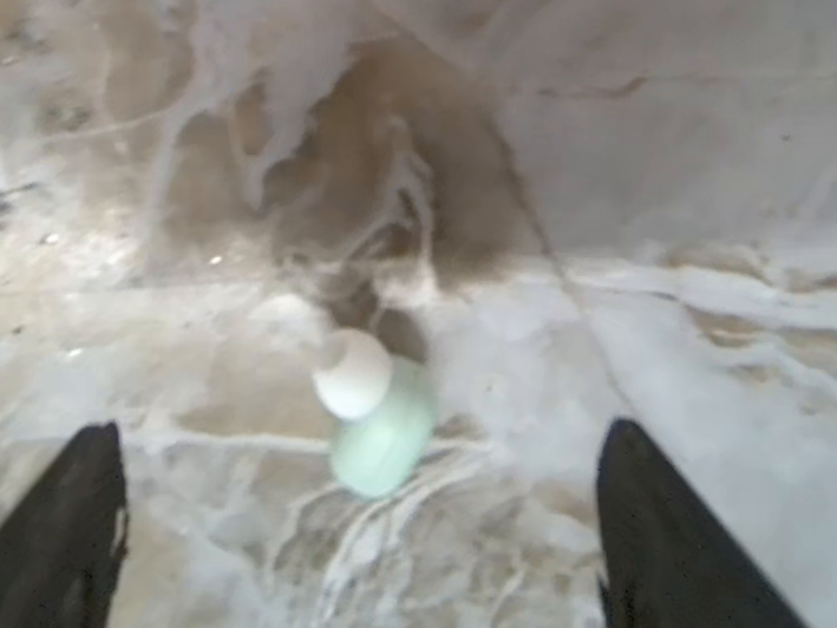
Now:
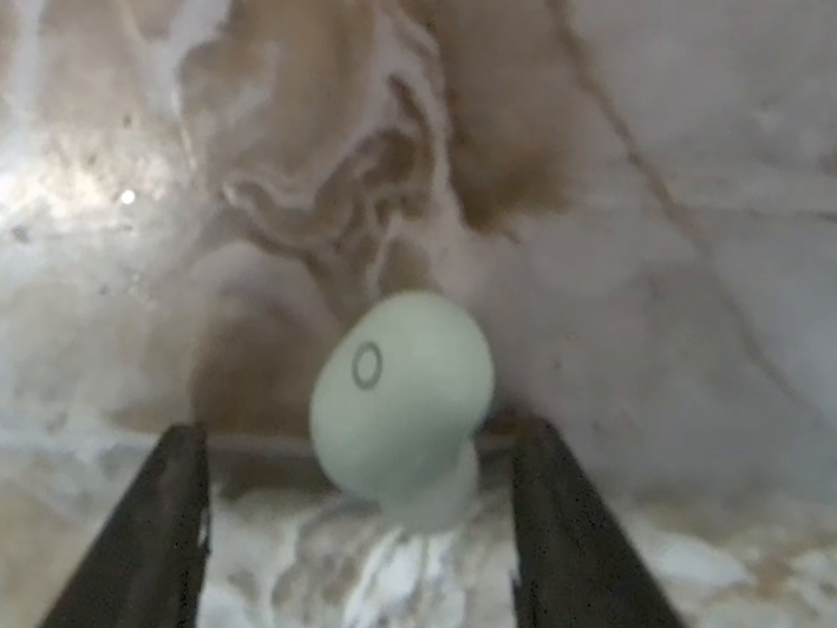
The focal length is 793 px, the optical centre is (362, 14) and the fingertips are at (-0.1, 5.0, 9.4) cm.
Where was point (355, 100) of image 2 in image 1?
[376, 204]
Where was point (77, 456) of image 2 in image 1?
[146, 449]
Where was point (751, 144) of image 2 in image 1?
[616, 246]
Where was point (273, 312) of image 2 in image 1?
[303, 345]
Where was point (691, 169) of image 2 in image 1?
[580, 260]
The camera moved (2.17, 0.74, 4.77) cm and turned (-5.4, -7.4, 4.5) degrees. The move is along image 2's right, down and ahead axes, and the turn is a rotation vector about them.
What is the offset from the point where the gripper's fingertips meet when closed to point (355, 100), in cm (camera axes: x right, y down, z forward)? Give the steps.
In image 1: (376, 204)
Lens distortion: small
Without the rotation = (376, 204) rotated by (5.4, 7.4, -4.5) degrees = (490, 123)
Shift in x = 490 − 355 = 135 px
Pixels from centre = 490 − 362 = 128 px
Depth = (focal length × move right − pixels from centre × move ahead) / shift = (793 × 2.17 − 128 × 4.77) / 135 = (1720.81 − 610.56) / 135 = 1110.25 / 135 = 8.2 cm
Right of the camera = (x − centre x) × depth / focal length = (355 − 362) × 8.2 / 793 = -0.1 cm
Down from the camera = (y − centre y) × depth / focal length = (100 − 14) × 8.2 / 793 = 0.9 cm
Offset = (right, down, depth) − fingertips = (-0.1, 0.9, 8.2) − (-0.1, 5.0, 9.4) = (0.0, -4.1, -1.2) cm
Between the fingers? no
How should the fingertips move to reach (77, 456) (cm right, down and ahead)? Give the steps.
In image 1: (146, 449)
Lens distortion: small
Without the rotation = (146, 449) rotated by (5.4, 7.4, -4.5) degrees = (289, 358)
Shift in x = 289 − 77 = 212 px
Pixels from centre = 289 − 362 = -73 px
Depth = (focal length × move right − pixels from centre × move ahead) / shift = (793 × 2.17 − (-73) × 4.77) / 212 = (1720.81 − (-348.21)) / 212 = 2069.02 / 212 = 9.8 cm
Right of the camera ≈ -3.5 cm
Down from the camera ≈ 5.1 cm
Offset = (right, down, depth) − fingertips = (-3.5, 5.1, 9.8) − (-0.1, 5.0, 9.4) = (-3.4, 0.1, 0.4) cm
Between the fingers? maybe
